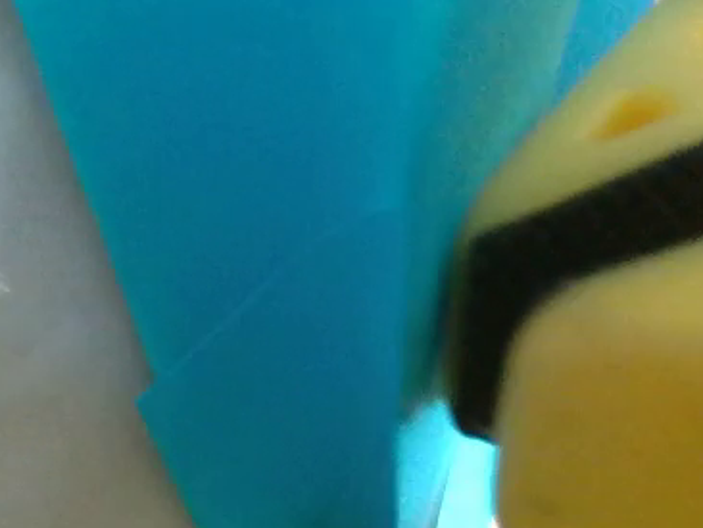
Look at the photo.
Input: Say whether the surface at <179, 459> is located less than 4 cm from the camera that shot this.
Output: nope
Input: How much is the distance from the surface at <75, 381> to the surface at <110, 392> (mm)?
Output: Straight line: 3 mm.
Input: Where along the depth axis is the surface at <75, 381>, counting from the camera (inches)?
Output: Close to 2.5 in.
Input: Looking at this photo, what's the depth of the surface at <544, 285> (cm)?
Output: 4.2 cm, roughly.
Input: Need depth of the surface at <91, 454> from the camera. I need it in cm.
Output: About 6.5 cm from the camera.
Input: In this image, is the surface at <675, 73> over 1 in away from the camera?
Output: yep
